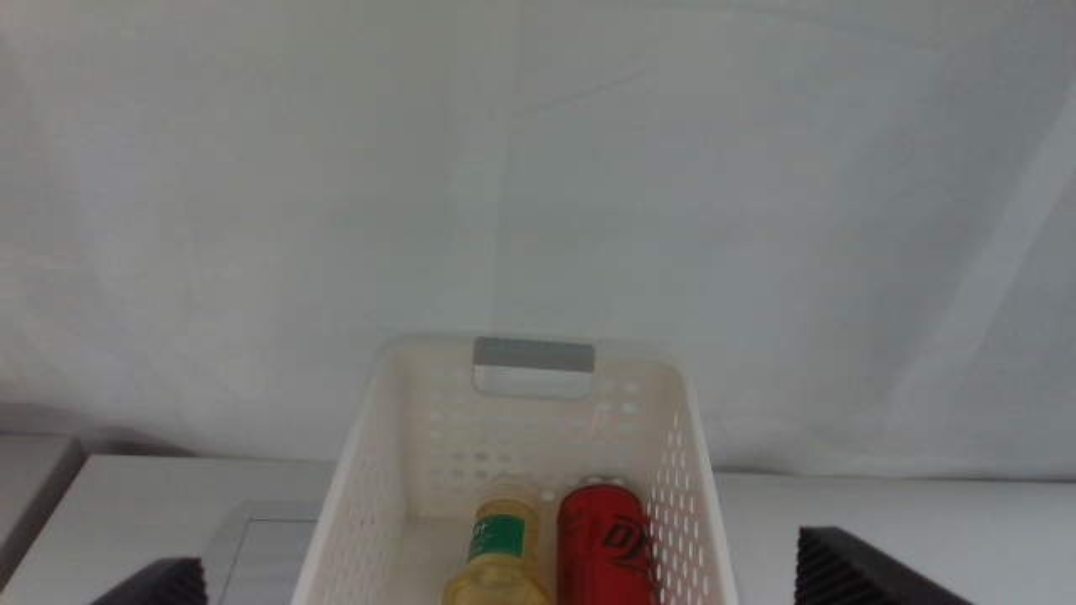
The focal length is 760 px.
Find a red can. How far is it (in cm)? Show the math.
Location: (602, 543)
Edge pixels: (559, 544), (648, 544)
Size in the image = 648 - 559 = 89 px
Real size ≈ 5.3 cm
Depth = focal length × real size / size in the image = 760 × 5.3 / 89 = 45.3 cm
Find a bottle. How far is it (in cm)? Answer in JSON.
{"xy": [510, 552], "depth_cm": 44.0}
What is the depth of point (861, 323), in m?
0.501
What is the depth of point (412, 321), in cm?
49.3
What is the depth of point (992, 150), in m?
0.421
